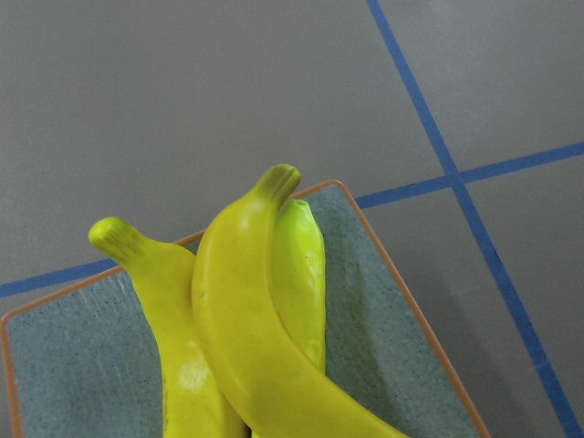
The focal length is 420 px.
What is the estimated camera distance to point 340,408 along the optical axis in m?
0.175

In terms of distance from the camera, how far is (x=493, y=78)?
361mm

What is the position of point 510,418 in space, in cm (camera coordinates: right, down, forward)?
(13.3, 12.0, 25.6)

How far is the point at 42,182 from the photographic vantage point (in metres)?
0.346

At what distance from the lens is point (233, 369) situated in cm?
18.1

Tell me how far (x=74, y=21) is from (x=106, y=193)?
209 mm

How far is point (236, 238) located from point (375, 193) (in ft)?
0.499

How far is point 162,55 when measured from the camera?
0.396 m

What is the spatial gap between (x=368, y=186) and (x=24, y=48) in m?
0.360

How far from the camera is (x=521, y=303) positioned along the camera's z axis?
283mm

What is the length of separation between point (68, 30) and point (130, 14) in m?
0.063

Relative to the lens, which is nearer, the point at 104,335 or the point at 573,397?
the point at 104,335

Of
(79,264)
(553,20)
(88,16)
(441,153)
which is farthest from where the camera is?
(88,16)

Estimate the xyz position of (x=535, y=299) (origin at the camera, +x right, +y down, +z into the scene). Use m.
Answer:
(0.163, 0.053, 0.284)

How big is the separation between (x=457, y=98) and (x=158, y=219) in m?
0.264

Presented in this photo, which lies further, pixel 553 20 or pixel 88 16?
pixel 88 16

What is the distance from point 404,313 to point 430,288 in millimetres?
71

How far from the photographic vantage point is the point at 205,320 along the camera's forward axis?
19.0 centimetres

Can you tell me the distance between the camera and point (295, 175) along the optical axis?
22.6 cm

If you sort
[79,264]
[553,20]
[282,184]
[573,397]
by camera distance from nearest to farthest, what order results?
[282,184], [573,397], [79,264], [553,20]

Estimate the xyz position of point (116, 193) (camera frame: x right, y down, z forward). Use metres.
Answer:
(-0.140, -0.021, 0.337)

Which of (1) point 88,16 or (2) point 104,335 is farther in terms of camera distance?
(1) point 88,16

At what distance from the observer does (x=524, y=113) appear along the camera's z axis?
34.4 centimetres
